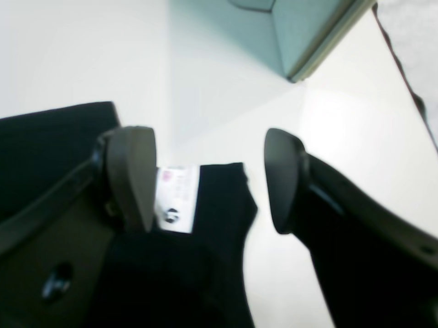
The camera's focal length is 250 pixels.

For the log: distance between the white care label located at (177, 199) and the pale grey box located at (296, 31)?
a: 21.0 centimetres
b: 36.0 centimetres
a: 21.0 centimetres

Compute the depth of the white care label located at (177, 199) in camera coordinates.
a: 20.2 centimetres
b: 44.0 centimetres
a: 20.2 centimetres

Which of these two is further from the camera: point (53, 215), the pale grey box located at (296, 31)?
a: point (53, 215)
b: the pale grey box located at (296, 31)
b: the pale grey box located at (296, 31)

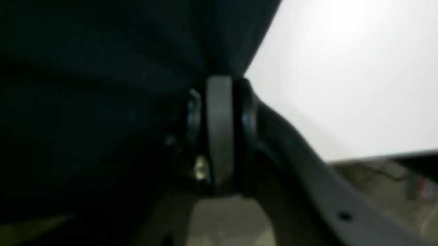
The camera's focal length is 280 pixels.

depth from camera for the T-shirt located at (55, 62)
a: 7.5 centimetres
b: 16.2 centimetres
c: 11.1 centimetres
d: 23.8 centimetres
c: 11.1 centimetres

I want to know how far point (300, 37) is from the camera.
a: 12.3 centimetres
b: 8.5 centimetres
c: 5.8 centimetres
a: 12.3 centimetres

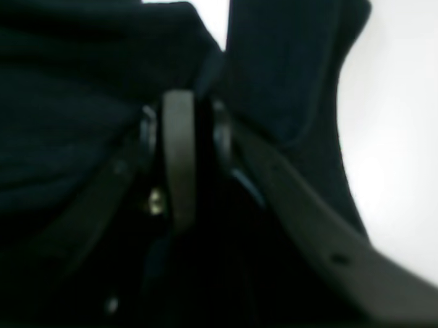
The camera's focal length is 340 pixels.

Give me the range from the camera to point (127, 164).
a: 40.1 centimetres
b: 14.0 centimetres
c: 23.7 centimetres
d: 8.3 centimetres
d: 8.3 centimetres

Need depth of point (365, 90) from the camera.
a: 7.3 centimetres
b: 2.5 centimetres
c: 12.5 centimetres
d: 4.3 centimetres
c: 12.5 centimetres

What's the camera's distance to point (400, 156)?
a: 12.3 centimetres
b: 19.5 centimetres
a: 12.3 centimetres

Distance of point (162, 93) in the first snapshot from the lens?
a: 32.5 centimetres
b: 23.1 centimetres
b: 23.1 centimetres

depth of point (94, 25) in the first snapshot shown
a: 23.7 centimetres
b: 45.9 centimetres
a: 23.7 centimetres

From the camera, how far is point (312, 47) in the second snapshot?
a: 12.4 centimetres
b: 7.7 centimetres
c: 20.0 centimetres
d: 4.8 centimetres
a: 12.4 centimetres

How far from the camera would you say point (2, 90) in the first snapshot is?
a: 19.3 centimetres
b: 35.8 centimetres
a: 19.3 centimetres

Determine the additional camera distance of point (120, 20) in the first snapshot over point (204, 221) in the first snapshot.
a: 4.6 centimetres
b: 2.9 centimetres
a: 4.6 centimetres

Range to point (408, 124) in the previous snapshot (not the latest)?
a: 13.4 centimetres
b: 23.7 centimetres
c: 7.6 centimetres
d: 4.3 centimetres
a: 13.4 centimetres

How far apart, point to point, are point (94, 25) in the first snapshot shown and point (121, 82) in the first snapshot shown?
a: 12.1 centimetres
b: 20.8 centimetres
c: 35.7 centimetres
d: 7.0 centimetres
d: 7.0 centimetres

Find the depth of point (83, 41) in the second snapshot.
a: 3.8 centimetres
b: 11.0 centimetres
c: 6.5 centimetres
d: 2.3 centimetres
b: 11.0 centimetres

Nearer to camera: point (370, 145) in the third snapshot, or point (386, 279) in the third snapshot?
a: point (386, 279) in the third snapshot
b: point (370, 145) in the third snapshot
a: point (386, 279) in the third snapshot

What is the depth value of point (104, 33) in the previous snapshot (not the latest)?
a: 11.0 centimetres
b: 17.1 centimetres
a: 11.0 centimetres

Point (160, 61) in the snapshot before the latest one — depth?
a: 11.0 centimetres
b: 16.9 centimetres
a: 11.0 centimetres

